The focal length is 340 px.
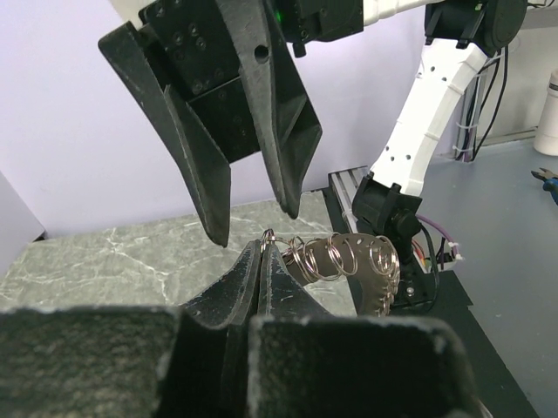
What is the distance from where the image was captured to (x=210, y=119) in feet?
0.62

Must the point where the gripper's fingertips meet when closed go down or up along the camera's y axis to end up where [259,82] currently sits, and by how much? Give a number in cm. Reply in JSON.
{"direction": "up", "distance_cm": 7.9}

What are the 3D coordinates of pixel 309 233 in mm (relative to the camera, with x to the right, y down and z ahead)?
(60, 43, 654)

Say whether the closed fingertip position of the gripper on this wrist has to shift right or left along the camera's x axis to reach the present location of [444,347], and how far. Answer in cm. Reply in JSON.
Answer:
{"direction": "right", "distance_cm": 2.1}

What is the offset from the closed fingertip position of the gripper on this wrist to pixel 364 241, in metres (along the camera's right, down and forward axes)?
(0.047, -0.003, 0.014)

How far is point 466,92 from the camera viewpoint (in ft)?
2.24

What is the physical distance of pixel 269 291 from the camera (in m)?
0.09

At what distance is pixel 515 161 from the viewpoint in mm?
715

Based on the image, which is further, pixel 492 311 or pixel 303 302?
pixel 492 311

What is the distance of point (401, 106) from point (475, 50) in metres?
0.34

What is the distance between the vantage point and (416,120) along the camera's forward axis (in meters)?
0.44

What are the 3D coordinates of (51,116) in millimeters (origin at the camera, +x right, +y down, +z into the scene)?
(-455, -191, 679)

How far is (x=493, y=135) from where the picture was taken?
31.92 inches

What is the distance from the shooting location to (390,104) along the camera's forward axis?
0.72m

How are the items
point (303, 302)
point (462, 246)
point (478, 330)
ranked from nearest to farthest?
point (303, 302)
point (478, 330)
point (462, 246)

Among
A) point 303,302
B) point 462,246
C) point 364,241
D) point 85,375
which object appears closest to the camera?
point 85,375

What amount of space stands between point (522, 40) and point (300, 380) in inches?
36.16

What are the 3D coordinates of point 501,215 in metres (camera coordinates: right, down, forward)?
(0.395, 0.008, 0.597)

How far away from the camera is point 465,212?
2.032 ft

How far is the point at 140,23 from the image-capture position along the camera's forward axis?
0.18 m

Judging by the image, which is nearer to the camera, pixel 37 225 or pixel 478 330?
pixel 478 330

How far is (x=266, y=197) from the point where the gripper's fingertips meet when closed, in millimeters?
677

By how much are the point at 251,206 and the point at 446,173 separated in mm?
427

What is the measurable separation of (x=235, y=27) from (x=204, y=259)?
531mm

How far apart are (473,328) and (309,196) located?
0.41 m

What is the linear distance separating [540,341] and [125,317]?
20.90 inches

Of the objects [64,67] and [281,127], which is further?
[64,67]
